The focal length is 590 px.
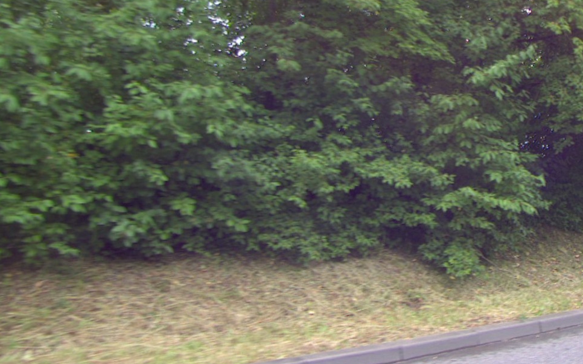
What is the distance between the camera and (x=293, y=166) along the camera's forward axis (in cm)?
751

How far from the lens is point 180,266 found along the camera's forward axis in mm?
6923

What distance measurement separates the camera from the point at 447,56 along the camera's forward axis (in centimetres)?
804

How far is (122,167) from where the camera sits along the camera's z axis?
650 cm

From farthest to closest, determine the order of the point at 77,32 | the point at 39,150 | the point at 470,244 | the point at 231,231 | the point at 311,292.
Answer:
the point at 470,244, the point at 231,231, the point at 311,292, the point at 77,32, the point at 39,150

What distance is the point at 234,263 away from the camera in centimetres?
723

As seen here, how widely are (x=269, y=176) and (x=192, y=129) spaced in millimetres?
1183

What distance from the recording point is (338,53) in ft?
25.7

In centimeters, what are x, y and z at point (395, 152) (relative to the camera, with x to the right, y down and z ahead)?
(148, -40, 837)

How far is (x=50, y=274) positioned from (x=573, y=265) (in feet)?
25.7

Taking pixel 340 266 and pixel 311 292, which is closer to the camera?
pixel 311 292

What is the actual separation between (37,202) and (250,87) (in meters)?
3.17

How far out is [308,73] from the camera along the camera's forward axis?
25.6ft

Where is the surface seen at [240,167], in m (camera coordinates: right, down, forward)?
(-0.57, -0.15, 6.94)

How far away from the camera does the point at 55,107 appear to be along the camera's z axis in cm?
609

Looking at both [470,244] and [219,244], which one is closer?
[219,244]

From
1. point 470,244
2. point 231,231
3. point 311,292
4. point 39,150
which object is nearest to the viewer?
point 39,150

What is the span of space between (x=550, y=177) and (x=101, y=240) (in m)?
9.99

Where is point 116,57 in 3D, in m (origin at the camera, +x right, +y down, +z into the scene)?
(-2.00, -1.38, 7.12)

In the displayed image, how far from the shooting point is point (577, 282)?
326 inches

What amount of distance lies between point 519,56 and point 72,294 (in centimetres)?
614

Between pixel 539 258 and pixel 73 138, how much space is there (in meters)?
7.21

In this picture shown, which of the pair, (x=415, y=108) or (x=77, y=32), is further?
(x=415, y=108)
